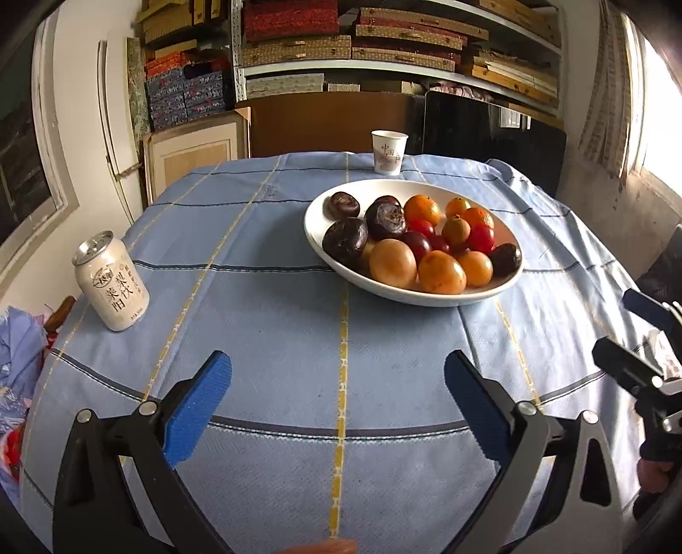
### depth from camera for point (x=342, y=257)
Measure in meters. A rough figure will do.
0.22 m

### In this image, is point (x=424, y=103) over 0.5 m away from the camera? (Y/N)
Y

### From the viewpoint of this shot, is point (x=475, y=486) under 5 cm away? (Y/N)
N

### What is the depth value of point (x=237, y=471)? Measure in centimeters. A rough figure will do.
13 cm

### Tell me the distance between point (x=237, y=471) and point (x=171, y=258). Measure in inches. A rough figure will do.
11 in

